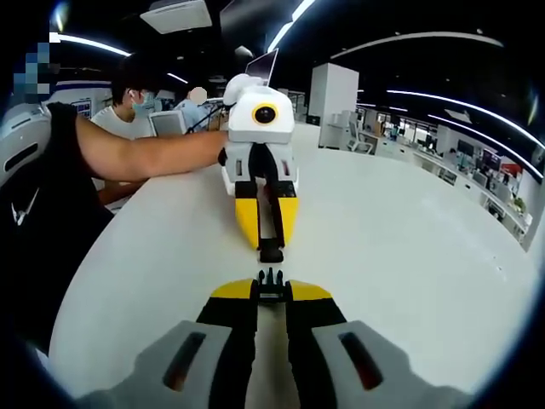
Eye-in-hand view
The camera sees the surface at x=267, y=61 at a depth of 617 millimeters.
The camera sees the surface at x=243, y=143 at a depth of 206 millimeters.
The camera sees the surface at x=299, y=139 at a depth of 2034 millimeters.
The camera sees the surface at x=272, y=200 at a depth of 201 millimeters.
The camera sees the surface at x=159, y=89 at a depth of 4553 millimeters.
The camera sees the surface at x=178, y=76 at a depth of 4483 millimeters.
